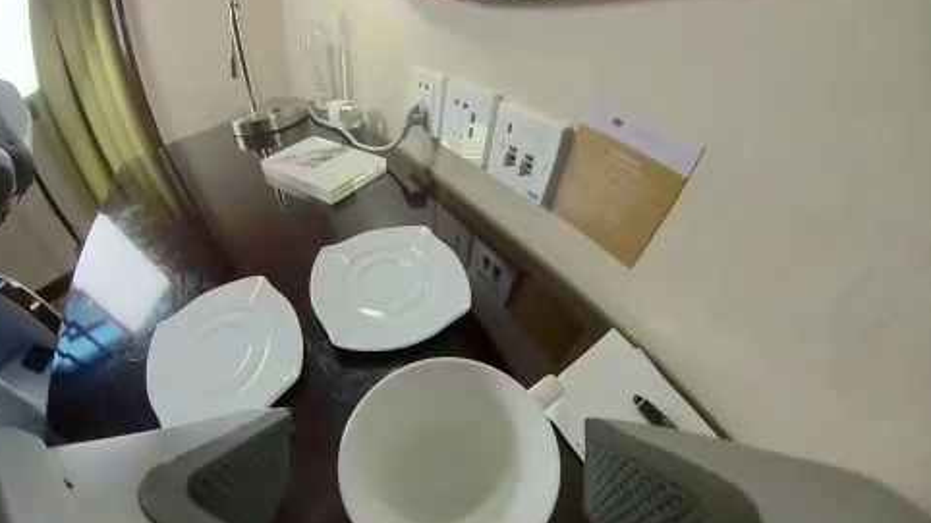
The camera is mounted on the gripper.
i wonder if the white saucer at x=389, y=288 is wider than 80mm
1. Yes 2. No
1. Yes
